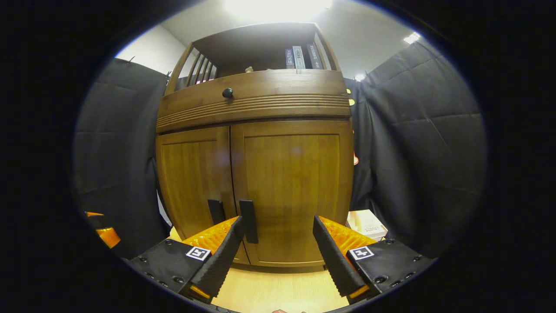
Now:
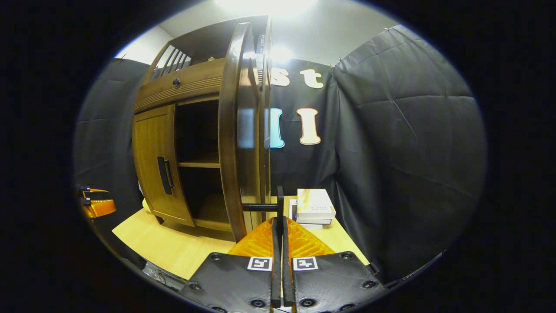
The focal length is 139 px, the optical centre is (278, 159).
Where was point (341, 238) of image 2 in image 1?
hidden
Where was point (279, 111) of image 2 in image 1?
hidden
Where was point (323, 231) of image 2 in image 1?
hidden
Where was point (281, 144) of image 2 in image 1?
hidden
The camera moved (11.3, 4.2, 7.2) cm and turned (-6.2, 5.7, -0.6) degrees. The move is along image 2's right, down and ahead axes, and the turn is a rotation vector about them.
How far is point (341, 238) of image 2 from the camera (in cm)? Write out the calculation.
Match in image 1: hidden, so can't triangulate
Depth: about 44.0 cm
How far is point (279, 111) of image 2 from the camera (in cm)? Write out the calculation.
Match in image 1: hidden, so can't triangulate
Depth: about 93.1 cm
